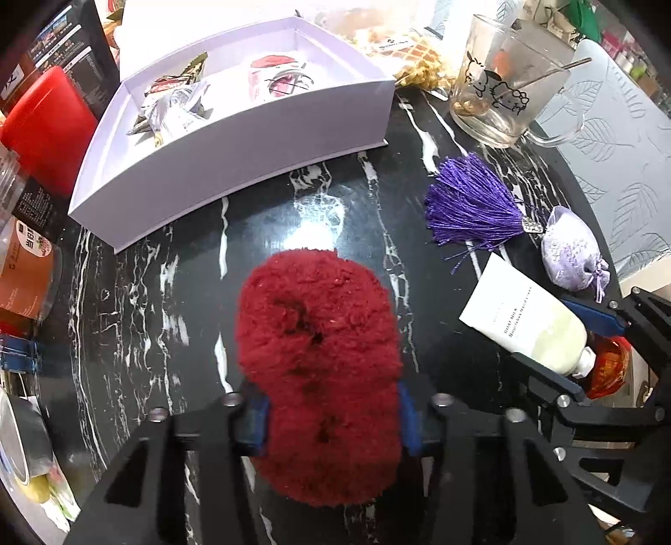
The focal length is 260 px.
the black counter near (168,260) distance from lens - 14.1 cm
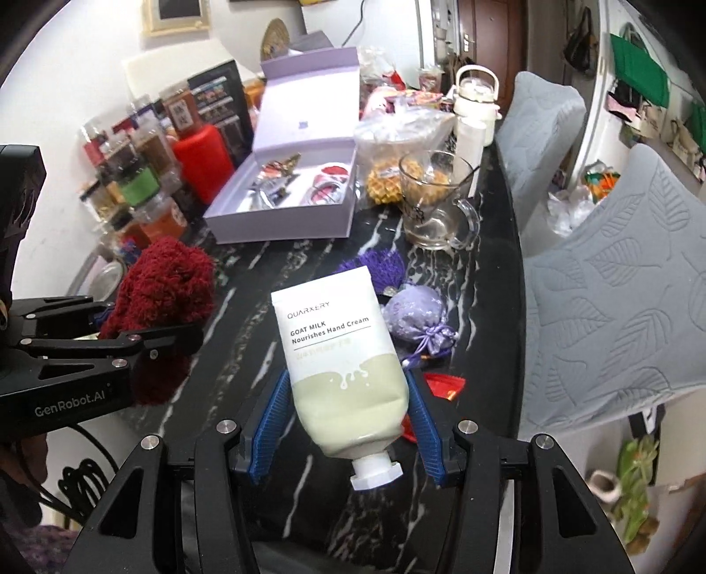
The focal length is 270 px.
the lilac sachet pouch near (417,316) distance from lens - 25.2 cm
